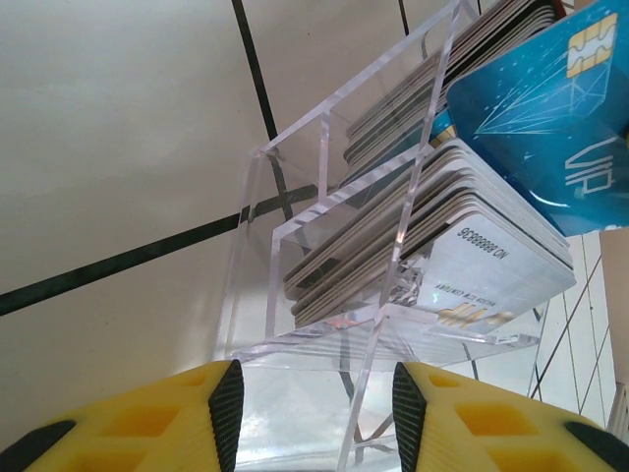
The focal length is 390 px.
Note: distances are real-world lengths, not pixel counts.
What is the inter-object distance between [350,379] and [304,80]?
109mm

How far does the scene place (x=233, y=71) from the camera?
0.114m

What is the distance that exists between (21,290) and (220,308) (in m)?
0.046

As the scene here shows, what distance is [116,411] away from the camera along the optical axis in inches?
2.68

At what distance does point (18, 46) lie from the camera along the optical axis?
0.078 metres

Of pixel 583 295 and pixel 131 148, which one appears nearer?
pixel 131 148

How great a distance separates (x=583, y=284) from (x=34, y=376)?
48.6cm

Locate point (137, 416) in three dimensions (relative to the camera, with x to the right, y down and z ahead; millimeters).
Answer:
(-32, 32, 70)

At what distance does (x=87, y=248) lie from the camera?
0.086 m

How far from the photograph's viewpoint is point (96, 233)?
87mm

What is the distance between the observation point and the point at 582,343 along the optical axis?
40.7cm

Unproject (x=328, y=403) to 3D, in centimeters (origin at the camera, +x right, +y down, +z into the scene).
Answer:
(0.6, 5.8, 13.6)

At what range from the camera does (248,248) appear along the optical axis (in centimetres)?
11.6

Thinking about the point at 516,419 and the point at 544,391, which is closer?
the point at 516,419

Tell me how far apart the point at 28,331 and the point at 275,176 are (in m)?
0.075

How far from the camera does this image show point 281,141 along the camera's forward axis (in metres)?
0.126

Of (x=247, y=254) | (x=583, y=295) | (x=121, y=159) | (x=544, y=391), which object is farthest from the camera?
(x=583, y=295)

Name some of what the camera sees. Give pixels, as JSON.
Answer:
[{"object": "clear tray", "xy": [324, 128]}, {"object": "blue card", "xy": [531, 118]}]
